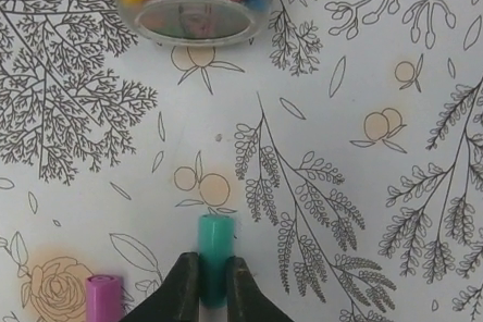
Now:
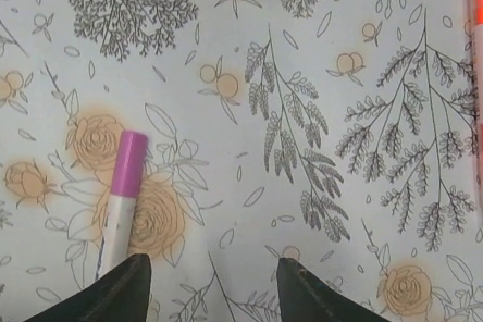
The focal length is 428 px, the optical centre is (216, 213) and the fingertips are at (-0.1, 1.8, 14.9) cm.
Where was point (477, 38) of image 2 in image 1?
out of view
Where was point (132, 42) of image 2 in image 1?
[77, 157]
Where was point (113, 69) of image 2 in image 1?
[60, 196]
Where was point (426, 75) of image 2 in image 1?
out of view
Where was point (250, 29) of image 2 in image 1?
[233, 106]
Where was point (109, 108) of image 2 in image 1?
[65, 247]
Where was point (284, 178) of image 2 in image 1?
[312, 298]
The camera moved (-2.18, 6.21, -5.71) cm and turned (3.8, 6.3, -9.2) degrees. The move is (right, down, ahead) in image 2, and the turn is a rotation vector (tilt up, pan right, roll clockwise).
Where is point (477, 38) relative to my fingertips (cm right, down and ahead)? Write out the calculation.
In image 1: out of view, so can't triangulate
Depth by eye ≈ 20.8 cm
Right of the camera ≈ 12.8 cm
Down from the camera ≈ -8.6 cm
From the fingertips = (right, down, depth) - fingertips = (12.8, -8.6, 20.8) - (-0.1, 1.8, 14.9) = (12.9, -10.4, 5.9) cm
Between the fingers? no
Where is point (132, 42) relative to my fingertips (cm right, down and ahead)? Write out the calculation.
In image 1: (77, 157)
Lens distortion: small
With the camera's turn undone = (77, 157) rotated by (-3.8, -6.3, 9.2) degrees = (33, 158)
Parallax in y = 158 - 42 = 116 px
Pixels from centre = 158 - 213 = -55 px
Depth = (focal length × move down - pixels from centre × move ahead) / parallax = (428 × 6.21 - (-55) × (-5.71)) / 116 = (2657.88 - 314.05) / 116 = 2343.83 / 116 = 20.2 cm
Right of the camera = (x - centre x) × depth / focal length = (132 - 216) × 20.2 / 428 = -4.0 cm
Down from the camera = (y - centre y) × depth / focal length = (42 - 213) × 20.2 / 428 = -8.1 cm
From the fingertips = (right, down, depth) - fingertips = (-4.0, -8.1, 20.2) - (-0.1, 1.8, 14.9) = (-3.9, -9.9, 5.3) cm
Between the fingers? no
